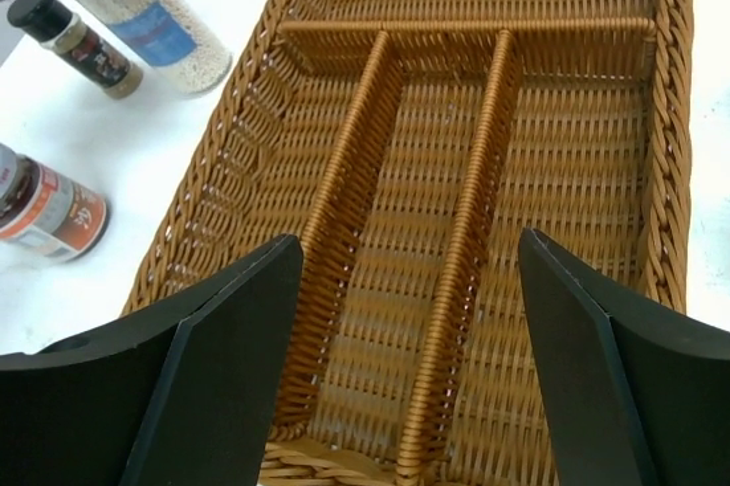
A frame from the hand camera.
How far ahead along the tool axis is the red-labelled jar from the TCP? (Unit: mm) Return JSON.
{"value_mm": 141}

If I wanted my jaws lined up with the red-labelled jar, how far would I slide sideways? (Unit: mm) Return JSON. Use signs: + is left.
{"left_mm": 267}

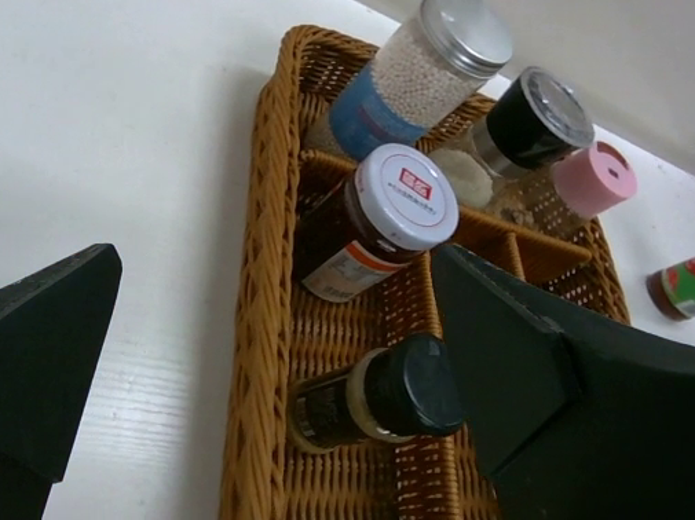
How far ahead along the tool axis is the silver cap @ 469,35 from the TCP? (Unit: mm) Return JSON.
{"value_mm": 169}

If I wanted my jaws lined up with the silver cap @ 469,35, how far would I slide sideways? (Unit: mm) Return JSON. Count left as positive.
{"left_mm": -102}

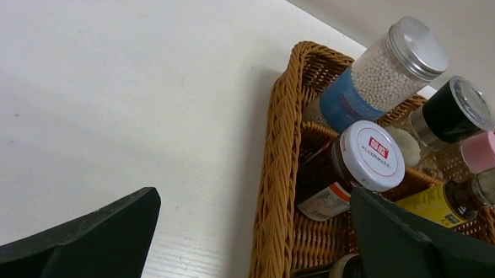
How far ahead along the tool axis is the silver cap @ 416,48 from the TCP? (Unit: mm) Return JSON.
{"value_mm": 154}

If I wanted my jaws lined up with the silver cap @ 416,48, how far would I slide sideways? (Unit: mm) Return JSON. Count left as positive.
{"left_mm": -129}

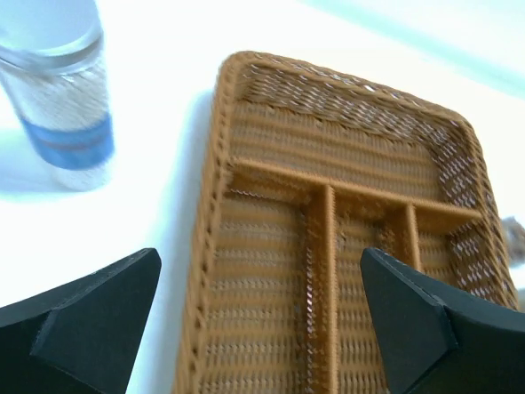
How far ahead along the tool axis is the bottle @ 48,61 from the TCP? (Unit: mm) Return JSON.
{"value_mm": 79}

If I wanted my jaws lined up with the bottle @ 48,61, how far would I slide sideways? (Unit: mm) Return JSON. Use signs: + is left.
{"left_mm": 101}

